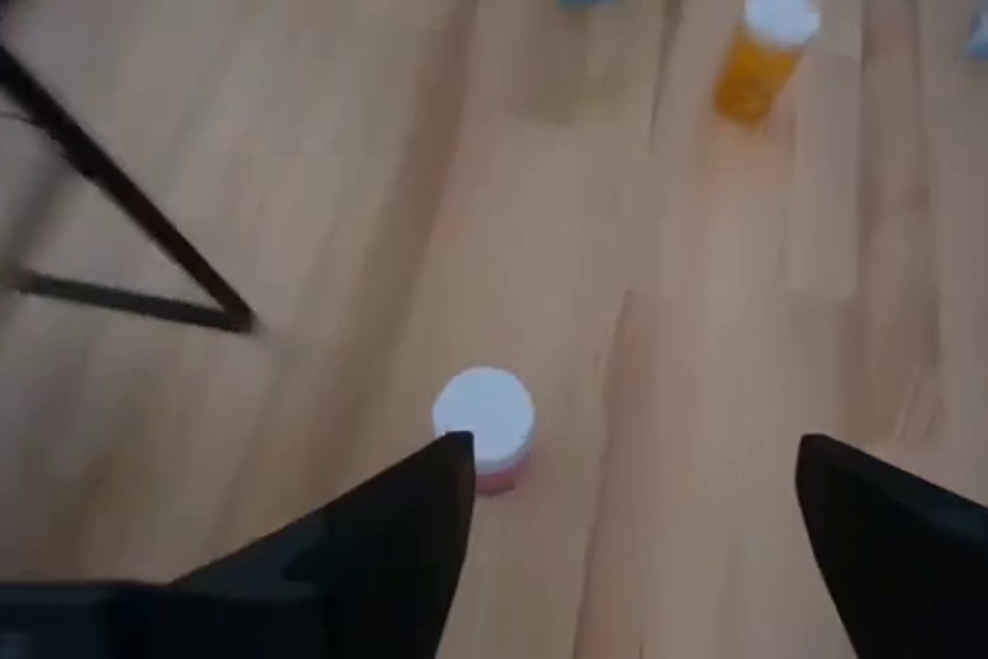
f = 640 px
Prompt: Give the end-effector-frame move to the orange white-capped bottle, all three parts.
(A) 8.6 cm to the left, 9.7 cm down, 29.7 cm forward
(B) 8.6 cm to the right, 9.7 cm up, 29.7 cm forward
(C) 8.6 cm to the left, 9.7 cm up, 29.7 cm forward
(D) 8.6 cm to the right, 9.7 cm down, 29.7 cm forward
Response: (B)

